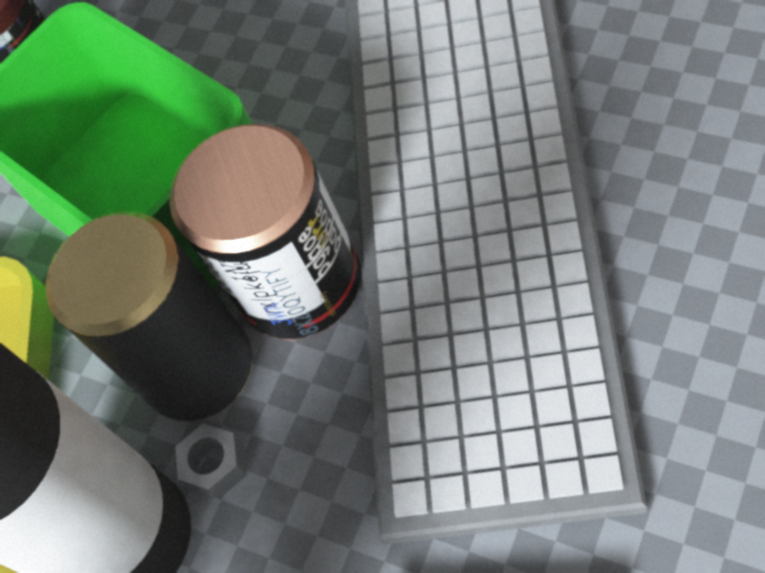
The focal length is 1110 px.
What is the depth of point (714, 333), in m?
0.57
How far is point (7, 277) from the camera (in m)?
0.67
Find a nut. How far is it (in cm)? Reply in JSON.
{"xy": [197, 450], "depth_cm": 59.4}
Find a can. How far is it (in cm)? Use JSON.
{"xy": [149, 315], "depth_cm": 51.0}
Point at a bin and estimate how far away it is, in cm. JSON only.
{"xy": [103, 121], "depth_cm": 72.2}
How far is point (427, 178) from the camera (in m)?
0.63
